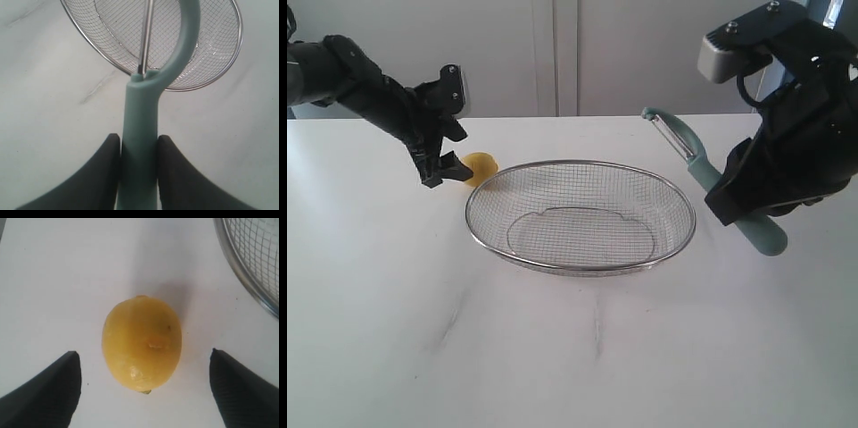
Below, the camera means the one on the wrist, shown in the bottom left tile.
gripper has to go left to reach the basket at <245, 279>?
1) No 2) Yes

1

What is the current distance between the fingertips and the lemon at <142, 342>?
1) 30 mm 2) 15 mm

1

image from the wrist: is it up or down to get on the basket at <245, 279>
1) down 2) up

2

